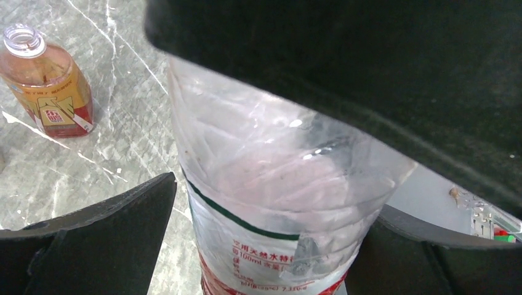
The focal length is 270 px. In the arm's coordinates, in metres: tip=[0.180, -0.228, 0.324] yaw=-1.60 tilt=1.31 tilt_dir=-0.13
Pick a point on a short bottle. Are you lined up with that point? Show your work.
Short bottle: pixel (40, 73)
Where the gripper would land if lowered vertically: (185, 232)
Offset right in the picture ≈ -0.183 m
Offset up in the picture ≈ 0.137 m
Picture right, in the arm's axes = (cos(yaw), sin(yaw)) = (cos(-1.60), sin(-1.60)) = (-0.029, -1.000)
Picture up, in the arm's axes = (-sin(yaw), cos(yaw)) = (1.000, -0.029)
Move = offset right × picture right + offset up × picture up = -0.183 × (-0.029, -1.000) + 0.137 × (1.000, -0.029) = (0.142, 0.179) m
Goal = tip + move = (0.180, -0.228) + (0.142, 0.179) = (0.322, -0.049) m
Distance to move = √(0.142² + 0.179²) = 0.228 m
Lined up (within 0.02 m)? 0.228 ≥ 0.02, so no
